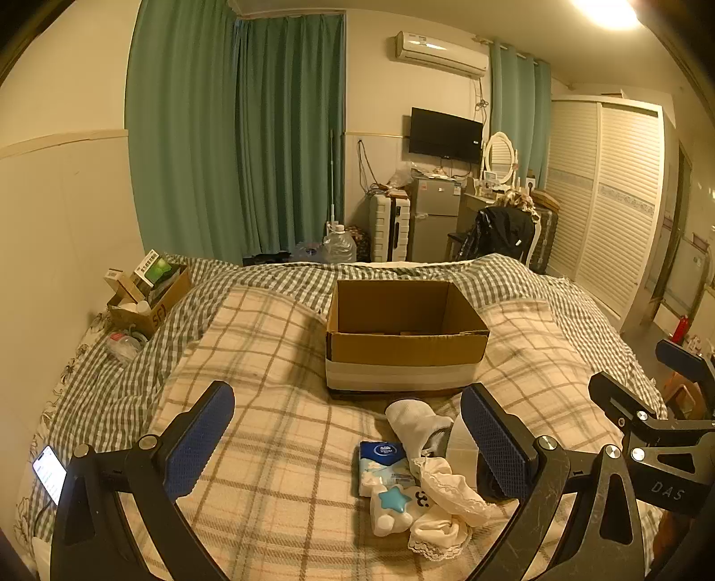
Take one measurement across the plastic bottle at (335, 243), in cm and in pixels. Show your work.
Actual size ≈ 22.8 cm
Edge pixels: (323, 244), (355, 242)
Apparent size = √((355 − 323)² + (244 − 242)²) = 32 px
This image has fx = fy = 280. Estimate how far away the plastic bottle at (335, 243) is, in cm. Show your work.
Distance from the camera = focal length × actual size / apparent size = 280 × 22.8 / 32 = 199.5 cm
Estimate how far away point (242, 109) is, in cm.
176.1
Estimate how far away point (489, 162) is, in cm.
214.2
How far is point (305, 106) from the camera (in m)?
1.88
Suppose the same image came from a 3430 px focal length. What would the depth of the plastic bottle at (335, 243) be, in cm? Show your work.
Distance from the camera = focal length × actual size / apparent size = 3430 × 22.8 / 32 = 2443.9 cm
